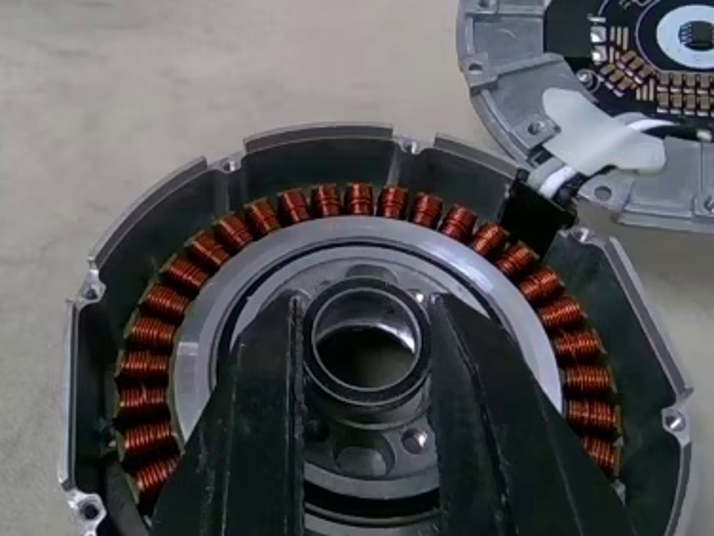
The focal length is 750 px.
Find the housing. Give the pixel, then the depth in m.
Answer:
[160, 384], 0.111 m

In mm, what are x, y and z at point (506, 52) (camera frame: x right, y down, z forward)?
(28, -41, 143)

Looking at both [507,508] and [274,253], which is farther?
[274,253]

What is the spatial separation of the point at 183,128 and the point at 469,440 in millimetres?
107

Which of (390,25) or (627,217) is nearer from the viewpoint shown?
(627,217)

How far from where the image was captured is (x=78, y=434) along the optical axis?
107 mm

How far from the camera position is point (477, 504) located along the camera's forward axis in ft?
0.236

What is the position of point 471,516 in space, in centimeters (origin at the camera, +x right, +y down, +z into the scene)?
(1.0, 2.3, 7.2)

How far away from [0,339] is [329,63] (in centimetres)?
9.3

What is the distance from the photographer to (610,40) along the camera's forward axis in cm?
14.5

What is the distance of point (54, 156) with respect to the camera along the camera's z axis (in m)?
0.154

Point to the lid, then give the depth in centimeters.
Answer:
(690,40), 14.4 centimeters

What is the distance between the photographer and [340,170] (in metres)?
0.131

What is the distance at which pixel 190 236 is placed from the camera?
0.119 m

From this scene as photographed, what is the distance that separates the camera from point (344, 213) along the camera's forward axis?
0.398 feet

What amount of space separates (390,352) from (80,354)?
0.047m

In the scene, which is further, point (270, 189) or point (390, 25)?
point (390, 25)

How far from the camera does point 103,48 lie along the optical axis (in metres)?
0.172

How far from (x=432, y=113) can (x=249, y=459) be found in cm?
11.3
